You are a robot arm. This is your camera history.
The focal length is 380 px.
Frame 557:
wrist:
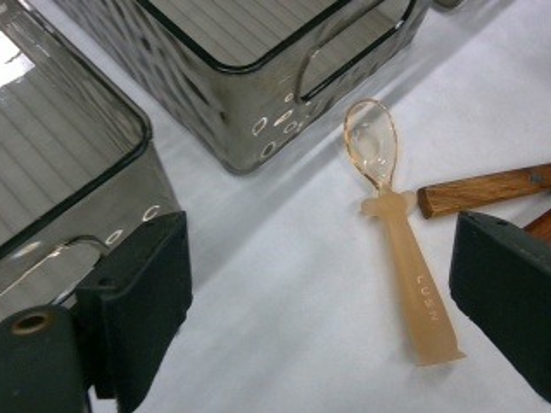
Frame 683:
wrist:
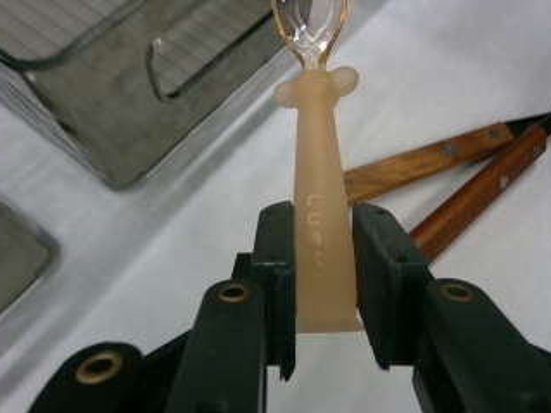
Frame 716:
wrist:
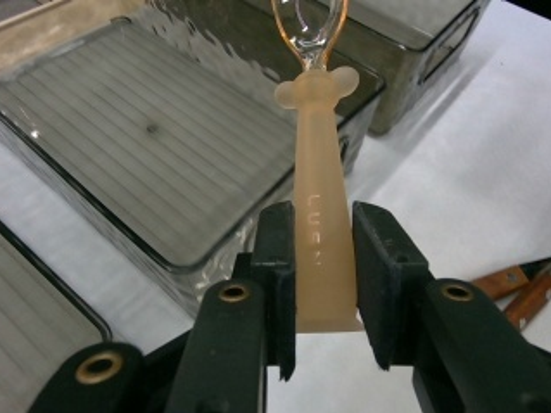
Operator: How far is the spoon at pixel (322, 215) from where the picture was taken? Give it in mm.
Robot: Roughly 87 mm.
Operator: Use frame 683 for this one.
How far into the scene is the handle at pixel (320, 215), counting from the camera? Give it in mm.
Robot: It's 85 mm away.
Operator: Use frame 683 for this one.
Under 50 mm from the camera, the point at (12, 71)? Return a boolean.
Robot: False
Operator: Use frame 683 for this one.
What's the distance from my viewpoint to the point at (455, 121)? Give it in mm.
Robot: 198 mm from the camera.
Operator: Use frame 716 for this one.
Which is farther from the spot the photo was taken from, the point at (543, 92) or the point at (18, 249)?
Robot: The point at (543, 92), I'd say.
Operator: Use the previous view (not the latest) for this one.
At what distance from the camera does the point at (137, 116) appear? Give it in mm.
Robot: Estimated at 145 mm.
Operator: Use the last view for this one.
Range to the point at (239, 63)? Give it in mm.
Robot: Somewhere near 281 mm.
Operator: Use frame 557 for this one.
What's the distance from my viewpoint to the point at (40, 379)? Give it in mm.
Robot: Estimated at 51 mm.
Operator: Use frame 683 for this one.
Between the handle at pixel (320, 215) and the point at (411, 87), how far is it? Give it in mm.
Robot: My estimate is 154 mm.
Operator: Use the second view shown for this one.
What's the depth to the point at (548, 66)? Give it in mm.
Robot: Looks like 219 mm.
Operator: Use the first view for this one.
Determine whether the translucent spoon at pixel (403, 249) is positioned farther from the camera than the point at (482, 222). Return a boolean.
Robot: True
